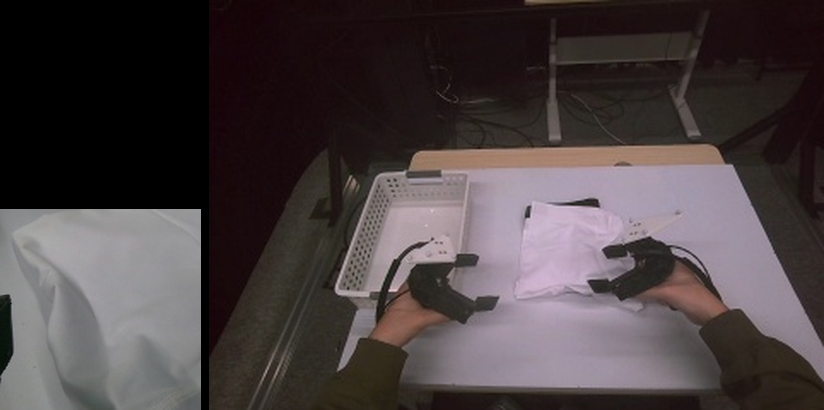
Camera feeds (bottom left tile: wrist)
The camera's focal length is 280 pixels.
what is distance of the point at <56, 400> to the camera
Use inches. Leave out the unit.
6.0
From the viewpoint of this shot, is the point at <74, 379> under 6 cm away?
no
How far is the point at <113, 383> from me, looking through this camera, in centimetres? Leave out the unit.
11.7
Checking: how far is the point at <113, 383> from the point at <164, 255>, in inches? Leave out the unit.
3.9
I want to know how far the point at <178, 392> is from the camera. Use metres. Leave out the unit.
0.121
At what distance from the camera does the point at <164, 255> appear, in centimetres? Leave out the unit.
18.1
